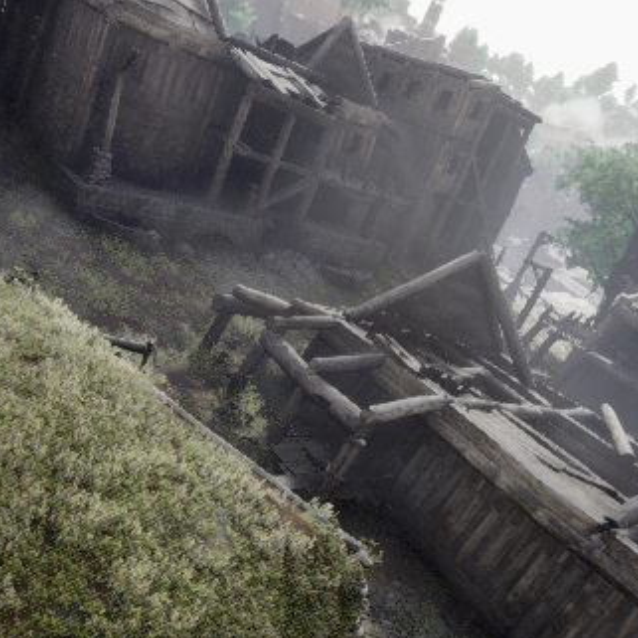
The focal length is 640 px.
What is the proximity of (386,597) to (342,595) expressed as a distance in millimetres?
4755

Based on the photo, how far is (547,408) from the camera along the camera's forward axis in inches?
791

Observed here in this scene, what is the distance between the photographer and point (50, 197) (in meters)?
23.3

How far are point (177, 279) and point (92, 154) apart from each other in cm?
623

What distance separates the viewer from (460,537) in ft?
48.5

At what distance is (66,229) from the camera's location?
21.8m

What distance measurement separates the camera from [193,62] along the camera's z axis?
25.9m

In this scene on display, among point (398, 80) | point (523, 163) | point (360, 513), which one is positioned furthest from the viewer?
point (523, 163)

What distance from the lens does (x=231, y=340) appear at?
2151 cm

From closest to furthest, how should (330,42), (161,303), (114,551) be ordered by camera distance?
(114,551) → (161,303) → (330,42)

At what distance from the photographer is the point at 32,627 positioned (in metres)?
5.72

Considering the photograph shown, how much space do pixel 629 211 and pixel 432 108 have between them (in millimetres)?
14190

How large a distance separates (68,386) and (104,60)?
1830 cm

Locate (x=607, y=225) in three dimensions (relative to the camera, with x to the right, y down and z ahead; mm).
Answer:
(17224, -5276, 41533)

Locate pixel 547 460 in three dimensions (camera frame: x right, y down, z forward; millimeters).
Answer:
(5344, 3419, 15235)

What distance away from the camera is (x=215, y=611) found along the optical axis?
6.93 metres

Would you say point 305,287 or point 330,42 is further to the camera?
point 330,42

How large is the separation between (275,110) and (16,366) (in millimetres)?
22758

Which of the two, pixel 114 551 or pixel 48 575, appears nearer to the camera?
pixel 48 575

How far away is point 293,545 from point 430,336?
1462 cm

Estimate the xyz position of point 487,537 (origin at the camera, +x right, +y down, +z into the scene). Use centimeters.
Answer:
(382, 505, 1434)

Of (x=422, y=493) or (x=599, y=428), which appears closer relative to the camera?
(x=422, y=493)

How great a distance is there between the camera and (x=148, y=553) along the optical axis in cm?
697
